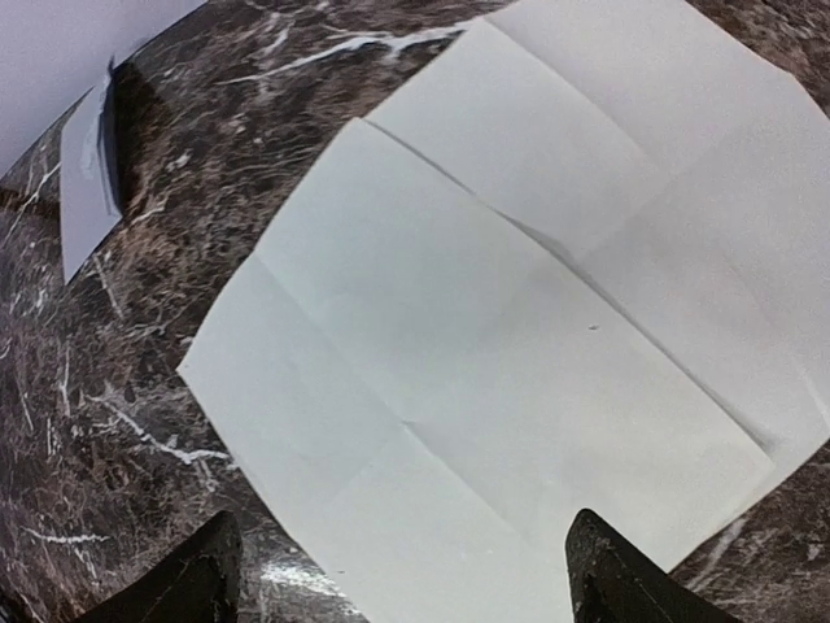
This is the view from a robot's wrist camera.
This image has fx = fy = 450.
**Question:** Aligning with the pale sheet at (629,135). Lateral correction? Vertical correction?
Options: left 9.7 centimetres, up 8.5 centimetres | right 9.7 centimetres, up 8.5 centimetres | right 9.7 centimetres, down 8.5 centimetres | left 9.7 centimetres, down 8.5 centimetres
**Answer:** right 9.7 centimetres, up 8.5 centimetres

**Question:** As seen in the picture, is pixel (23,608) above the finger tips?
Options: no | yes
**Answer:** no

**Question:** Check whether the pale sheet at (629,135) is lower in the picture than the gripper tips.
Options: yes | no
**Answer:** no

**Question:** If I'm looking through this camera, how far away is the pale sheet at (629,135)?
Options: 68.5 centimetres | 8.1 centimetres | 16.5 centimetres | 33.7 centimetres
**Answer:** 16.5 centimetres

